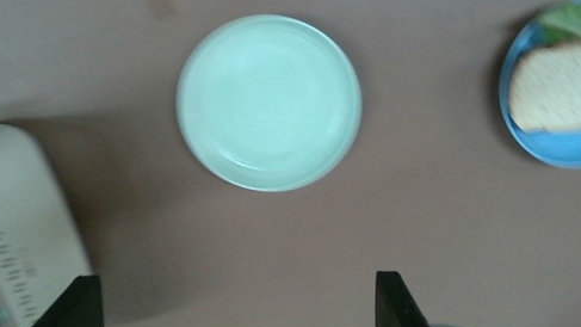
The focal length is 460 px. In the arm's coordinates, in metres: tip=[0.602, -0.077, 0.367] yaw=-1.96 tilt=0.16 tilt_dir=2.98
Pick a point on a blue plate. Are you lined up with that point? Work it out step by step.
Blue plate: pixel (269, 88)
Where the gripper would land: (250, 85)
Error right in the image ≈ 0.021 m
Error up in the image ≈ -0.004 m
Image right, in the arm's axes = (cos(yaw), sin(yaw)) = (cos(-1.96), sin(-1.96)) = (-0.379, -0.925)
Image up, in the arm's axes = (-sin(yaw), cos(yaw)) = (0.925, -0.379)
Move = error right × image right + error up × image up = 0.021 × (-0.379, -0.925) + (-0.004) × (0.925, -0.379) = (-0.012, -0.018) m
Goal = tip + move = (0.602, -0.077) + (-0.012, -0.018) = (0.590, -0.095) m
Distance to move = √((-0.012)² + (-0.018)²) = 0.022 m
Lined up (within 0.02 m)? 0.022 ≥ 0.02, so no
